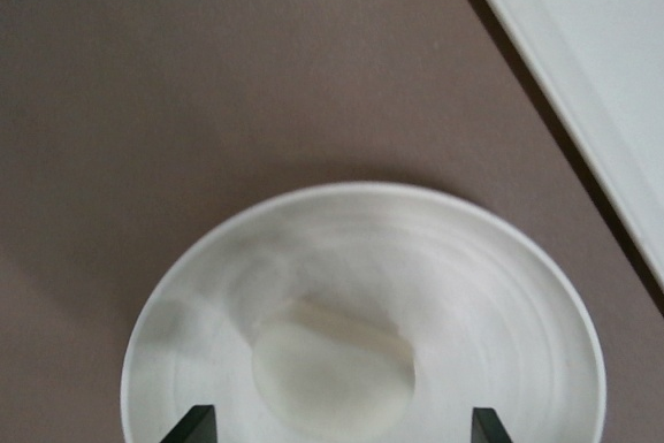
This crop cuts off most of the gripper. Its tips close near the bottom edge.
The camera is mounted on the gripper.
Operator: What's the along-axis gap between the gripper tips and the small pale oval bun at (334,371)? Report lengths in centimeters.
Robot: roughly 3.2 cm
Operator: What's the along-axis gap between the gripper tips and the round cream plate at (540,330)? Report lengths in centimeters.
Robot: roughly 2.9 cm
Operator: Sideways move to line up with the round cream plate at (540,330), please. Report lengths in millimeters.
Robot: right 82 mm
